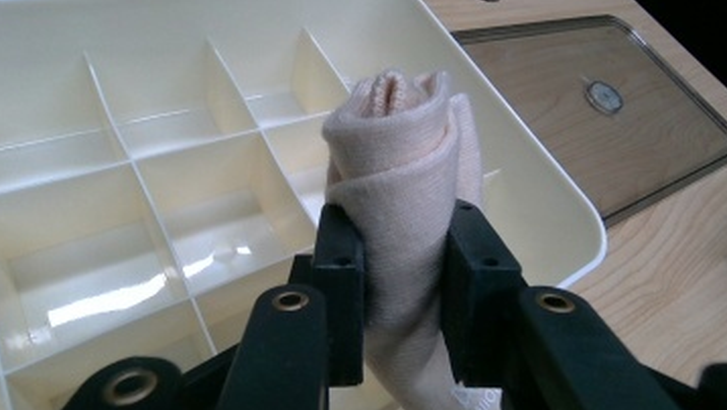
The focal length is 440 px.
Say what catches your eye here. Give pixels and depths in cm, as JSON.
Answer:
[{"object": "rolled pale pink cloth", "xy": [411, 177], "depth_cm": 7.9}]

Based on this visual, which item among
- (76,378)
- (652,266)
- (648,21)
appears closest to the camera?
(76,378)

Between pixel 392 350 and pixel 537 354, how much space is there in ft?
0.121

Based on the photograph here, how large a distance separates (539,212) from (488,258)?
169 mm

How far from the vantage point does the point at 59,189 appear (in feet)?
0.543

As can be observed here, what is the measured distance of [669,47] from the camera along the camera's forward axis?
52.5 cm

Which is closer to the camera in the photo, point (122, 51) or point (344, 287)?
point (344, 287)

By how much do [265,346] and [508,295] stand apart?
4.0 centimetres

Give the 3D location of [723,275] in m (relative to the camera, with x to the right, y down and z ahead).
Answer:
(0.275, 0.054, 0.340)

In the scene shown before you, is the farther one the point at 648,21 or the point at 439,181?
the point at 648,21

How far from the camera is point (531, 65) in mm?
403

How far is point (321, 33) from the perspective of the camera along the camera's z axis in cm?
26.4

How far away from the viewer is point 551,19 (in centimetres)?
46.8

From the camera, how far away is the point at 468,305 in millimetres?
74

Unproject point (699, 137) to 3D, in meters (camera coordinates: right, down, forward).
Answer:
(0.328, -0.066, 0.436)

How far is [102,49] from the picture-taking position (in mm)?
199

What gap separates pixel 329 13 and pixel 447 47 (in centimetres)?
7.1

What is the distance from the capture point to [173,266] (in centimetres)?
16.9
